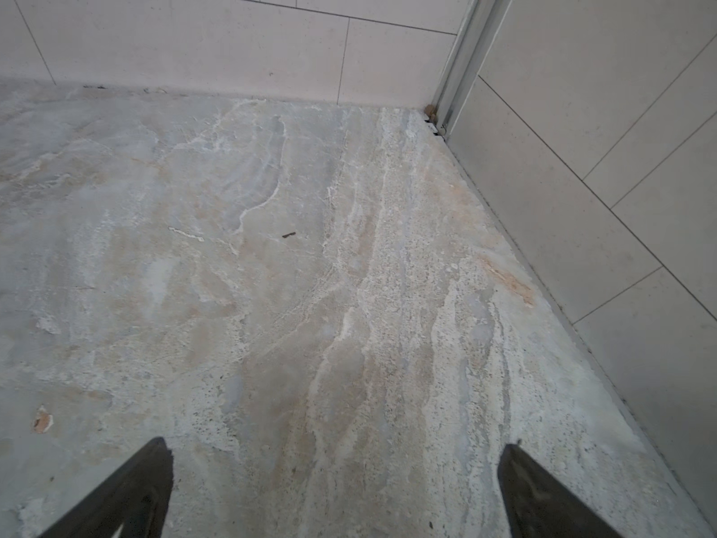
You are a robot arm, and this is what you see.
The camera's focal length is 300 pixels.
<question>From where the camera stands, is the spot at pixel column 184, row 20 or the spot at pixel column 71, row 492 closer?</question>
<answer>The spot at pixel column 71, row 492</answer>
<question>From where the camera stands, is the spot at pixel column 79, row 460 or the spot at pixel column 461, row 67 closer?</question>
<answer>The spot at pixel column 79, row 460</answer>
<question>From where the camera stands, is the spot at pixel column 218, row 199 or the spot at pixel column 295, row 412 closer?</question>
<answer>The spot at pixel column 295, row 412</answer>
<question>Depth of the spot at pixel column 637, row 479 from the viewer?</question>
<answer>18.5 cm</answer>
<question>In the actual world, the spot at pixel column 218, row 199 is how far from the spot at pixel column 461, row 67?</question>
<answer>35.6 cm</answer>
